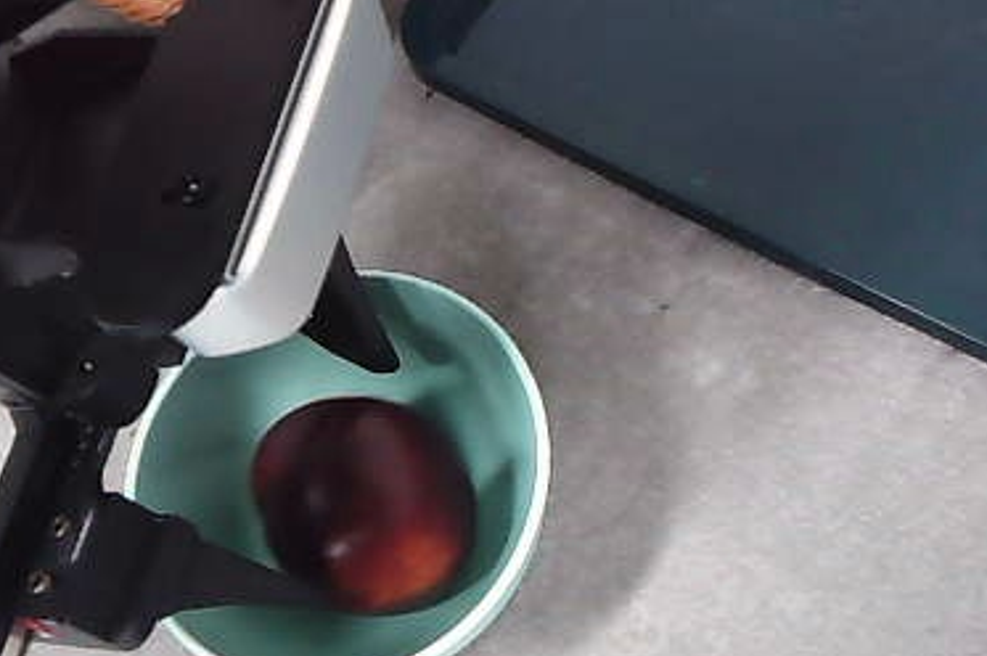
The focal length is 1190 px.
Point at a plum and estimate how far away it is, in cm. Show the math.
Pixel: (366, 509)
Endpoints: (260, 506), (474, 506)
Apparent size = 474 - 260 = 214 px
Physical size ~ 5.8 cm
Depth = focal length * physical size / apparent size = 1190 * 5.8 / 214 = 32.3 cm
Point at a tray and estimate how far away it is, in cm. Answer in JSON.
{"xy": [829, 56], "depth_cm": 36.8}
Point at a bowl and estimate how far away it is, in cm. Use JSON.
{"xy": [485, 400], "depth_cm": 33.9}
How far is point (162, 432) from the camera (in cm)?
34.2
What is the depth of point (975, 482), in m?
0.321
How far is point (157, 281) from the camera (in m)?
0.198
